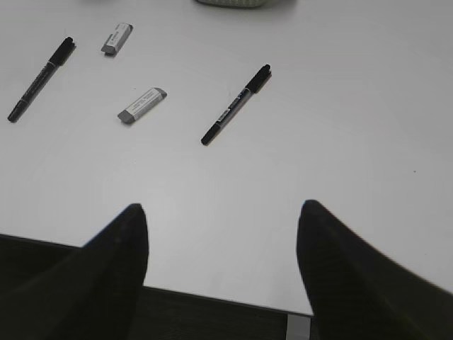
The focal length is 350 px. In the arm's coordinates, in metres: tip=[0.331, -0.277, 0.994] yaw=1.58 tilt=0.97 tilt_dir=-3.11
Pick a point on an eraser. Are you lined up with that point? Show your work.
Eraser: pixel (114, 44)
Where the gripper would land if it went straight down: (232, 312)
Gap right in the picture: about -0.144 m
Gap up in the picture: about 0.324 m
Picture right, in the arm's axes = (cos(yaw), sin(yaw)) = (cos(1.58), sin(1.58)) = (-0.009, 1.000)
Picture up, in the arm's axes = (-sin(yaw), cos(yaw)) = (-1.000, -0.009)
Move = gap right * picture right + gap up * picture up = -0.144 * (-0.009, 1.000) + 0.324 * (-1.000, -0.009) = (-0.323, -0.147) m
Goal = tip + move = (0.331, -0.277) + (-0.323, -0.147) = (0.008, -0.424) m
Length of the move = sqrt((-0.323)^2 + (-0.147)^2) = 0.355 m
Lined up (within 0.02 m)? 0.355 >= 0.02, so no
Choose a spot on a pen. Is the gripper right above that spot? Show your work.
Pen: pixel (253, 85)
Where the gripper would land if it went straight down: (232, 312)
Gap right in the picture: about 0.034 m
Gap up in the picture: about 0.252 m
Picture right, in the arm's axes = (cos(yaw), sin(yaw)) = (cos(1.58), sin(1.58)) = (-0.009, 1.000)
Picture up, in the arm's axes = (-sin(yaw), cos(yaw)) = (-1.000, -0.009)
Move = gap right * picture right + gap up * picture up = 0.034 * (-0.009, 1.000) + 0.252 * (-1.000, -0.009) = (-0.252, 0.032) m
Goal = tip + move = (0.331, -0.277) + (-0.252, 0.032) = (0.079, -0.245) m
Length of the move = sqrt((-0.252)^2 + 0.032^2) = 0.254 m
Lined up (within 0.02 m)? 0.254 >= 0.02, so no
